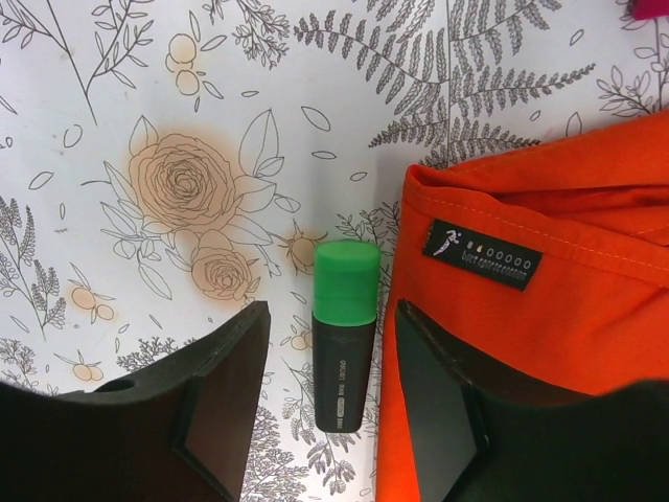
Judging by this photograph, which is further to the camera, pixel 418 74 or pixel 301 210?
pixel 301 210

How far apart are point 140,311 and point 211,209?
0.06 metres

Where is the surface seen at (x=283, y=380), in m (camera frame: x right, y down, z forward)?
(-0.026, 0.063, 0.206)

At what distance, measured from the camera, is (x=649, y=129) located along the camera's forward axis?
0.13 m

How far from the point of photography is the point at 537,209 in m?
0.14

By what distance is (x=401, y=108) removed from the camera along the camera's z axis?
14.3cm

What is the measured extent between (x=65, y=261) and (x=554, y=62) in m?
0.21

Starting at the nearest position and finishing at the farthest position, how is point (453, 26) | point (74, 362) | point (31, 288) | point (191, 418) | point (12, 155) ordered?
point (191, 418)
point (453, 26)
point (12, 155)
point (31, 288)
point (74, 362)

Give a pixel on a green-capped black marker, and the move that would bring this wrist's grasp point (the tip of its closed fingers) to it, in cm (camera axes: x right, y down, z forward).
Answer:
(344, 335), offset (0.5, 1.4, 2.1)

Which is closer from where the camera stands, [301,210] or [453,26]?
[453,26]

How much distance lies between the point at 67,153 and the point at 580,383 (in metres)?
0.21

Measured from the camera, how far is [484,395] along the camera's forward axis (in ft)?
0.21

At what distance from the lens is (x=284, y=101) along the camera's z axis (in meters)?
0.14

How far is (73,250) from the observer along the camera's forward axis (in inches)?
6.83

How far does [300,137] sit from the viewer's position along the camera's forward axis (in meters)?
0.15

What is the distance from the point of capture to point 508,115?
0.472 feet

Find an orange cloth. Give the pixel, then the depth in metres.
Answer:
[544,315], 0.143 metres

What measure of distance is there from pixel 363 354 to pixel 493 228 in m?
0.08

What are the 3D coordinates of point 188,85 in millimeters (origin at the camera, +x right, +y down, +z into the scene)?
(-51, -59, 141)
